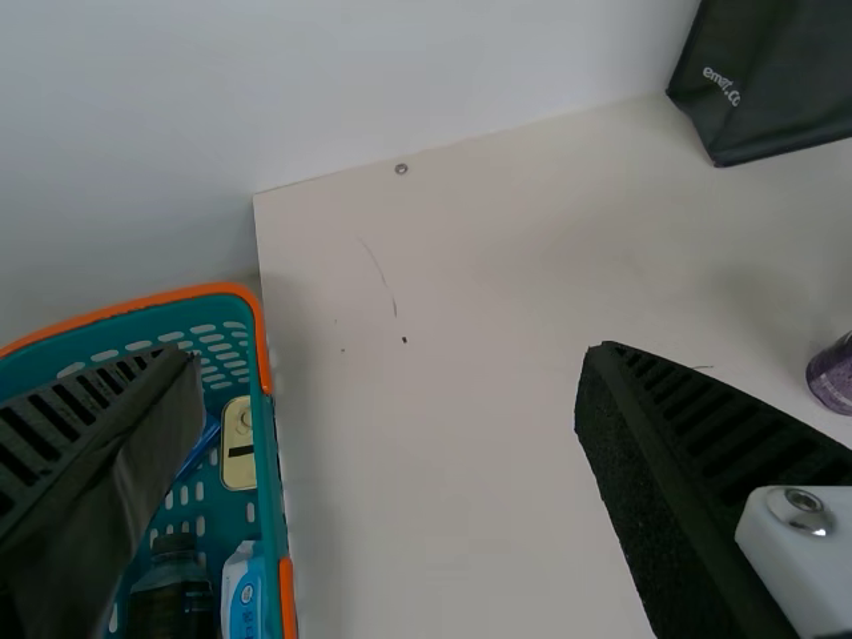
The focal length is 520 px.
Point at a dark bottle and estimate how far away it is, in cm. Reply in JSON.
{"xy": [172, 586], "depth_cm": 47.3}
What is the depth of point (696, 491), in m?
0.074
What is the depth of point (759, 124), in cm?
51.2
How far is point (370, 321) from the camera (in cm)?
49.6
